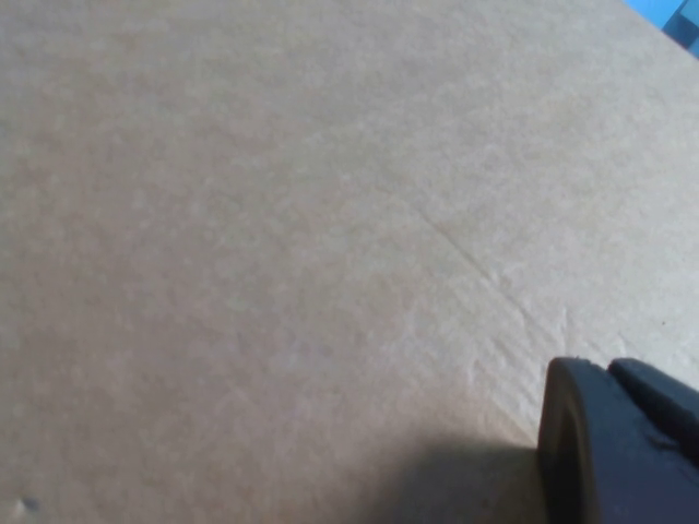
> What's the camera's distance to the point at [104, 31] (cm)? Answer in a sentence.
The camera sees the point at [104, 31] at a depth of 14.6 cm.
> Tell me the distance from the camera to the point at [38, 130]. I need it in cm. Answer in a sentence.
Looking through the camera, the point at [38, 130] is about 12.4 cm away.
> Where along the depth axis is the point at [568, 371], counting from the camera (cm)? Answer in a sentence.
The point at [568, 371] sits 11.2 cm from the camera.
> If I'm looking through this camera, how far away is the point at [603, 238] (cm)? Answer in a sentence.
The distance between the camera and the point at [603, 238] comes out to 16.2 cm.
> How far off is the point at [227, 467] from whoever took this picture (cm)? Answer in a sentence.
The point at [227, 467] lies at roughly 9.8 cm from the camera.
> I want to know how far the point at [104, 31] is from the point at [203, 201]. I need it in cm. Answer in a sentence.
Taking depth into account, the point at [104, 31] and the point at [203, 201] are 5.1 cm apart.
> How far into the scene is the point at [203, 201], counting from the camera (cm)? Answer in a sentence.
The distance between the camera and the point at [203, 201] comes out to 12.7 cm.
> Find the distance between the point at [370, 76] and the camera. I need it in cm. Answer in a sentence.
The distance between the lens and the point at [370, 76] is 16.9 cm.
